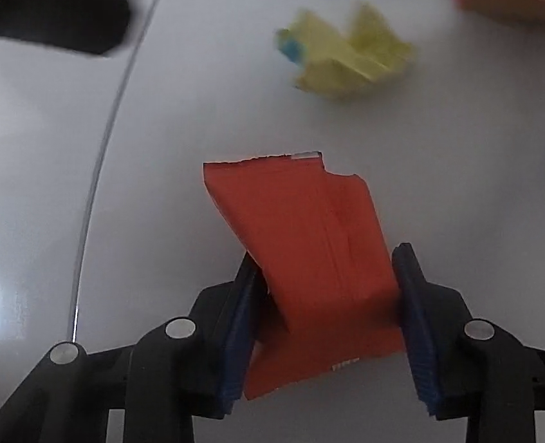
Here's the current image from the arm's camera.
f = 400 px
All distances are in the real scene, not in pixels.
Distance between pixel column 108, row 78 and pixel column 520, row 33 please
~223mm
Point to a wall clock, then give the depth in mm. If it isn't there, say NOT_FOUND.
NOT_FOUND
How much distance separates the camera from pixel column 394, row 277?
~102mm
